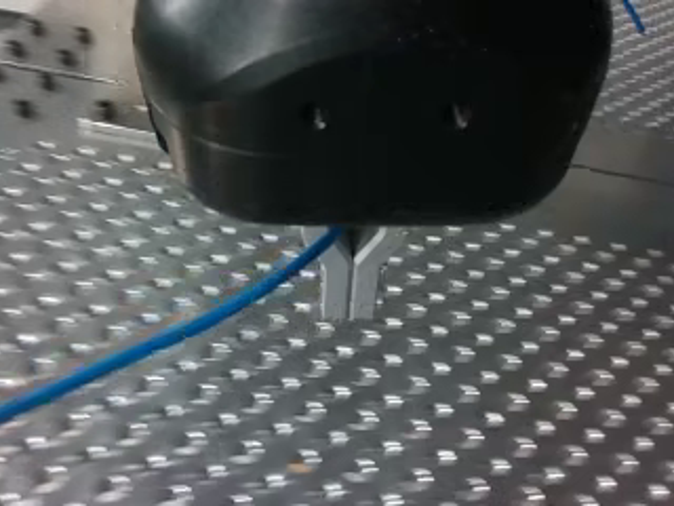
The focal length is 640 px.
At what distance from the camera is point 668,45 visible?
562mm

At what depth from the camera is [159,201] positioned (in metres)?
0.303

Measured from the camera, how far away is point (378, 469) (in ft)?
0.730

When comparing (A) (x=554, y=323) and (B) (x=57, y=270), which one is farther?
(A) (x=554, y=323)

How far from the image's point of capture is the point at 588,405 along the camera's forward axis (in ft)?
0.860

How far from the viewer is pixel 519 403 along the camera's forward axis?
10.08 inches

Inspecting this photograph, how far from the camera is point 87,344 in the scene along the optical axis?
0.775ft

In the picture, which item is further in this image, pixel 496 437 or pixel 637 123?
pixel 637 123

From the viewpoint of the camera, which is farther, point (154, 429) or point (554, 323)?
point (554, 323)

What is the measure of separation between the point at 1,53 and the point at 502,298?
315 millimetres

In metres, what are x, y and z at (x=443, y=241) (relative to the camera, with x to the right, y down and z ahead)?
(0.053, -0.006, 0.320)

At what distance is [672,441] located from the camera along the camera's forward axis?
0.257m

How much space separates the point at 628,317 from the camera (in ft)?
1.000

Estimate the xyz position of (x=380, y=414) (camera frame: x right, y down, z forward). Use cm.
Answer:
(1.6, 6.0, 23.9)

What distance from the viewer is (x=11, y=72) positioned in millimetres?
360

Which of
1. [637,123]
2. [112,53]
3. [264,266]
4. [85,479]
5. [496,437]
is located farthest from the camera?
[637,123]

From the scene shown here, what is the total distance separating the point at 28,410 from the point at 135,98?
20.6cm

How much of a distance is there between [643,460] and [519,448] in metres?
0.049

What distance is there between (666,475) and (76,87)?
0.344m

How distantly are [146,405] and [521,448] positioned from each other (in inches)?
5.46

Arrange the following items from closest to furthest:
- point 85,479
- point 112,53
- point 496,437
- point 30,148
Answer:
1. point 85,479
2. point 496,437
3. point 30,148
4. point 112,53

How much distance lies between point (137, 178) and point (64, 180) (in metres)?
0.034

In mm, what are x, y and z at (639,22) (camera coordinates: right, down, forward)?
(267, -204, 590)
